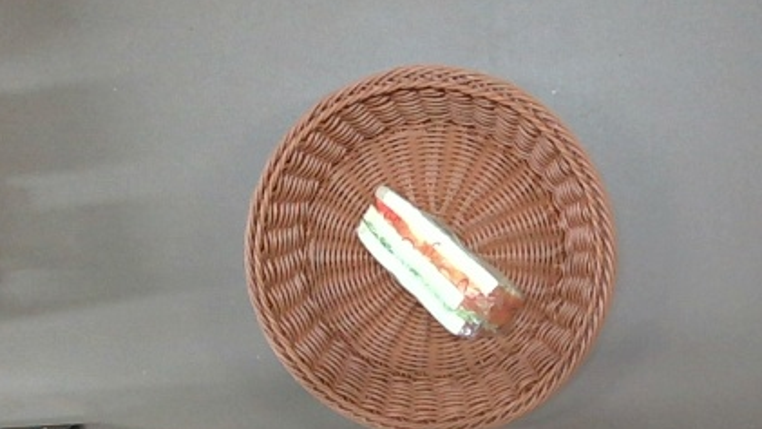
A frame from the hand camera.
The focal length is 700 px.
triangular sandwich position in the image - (440, 265)
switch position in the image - not found
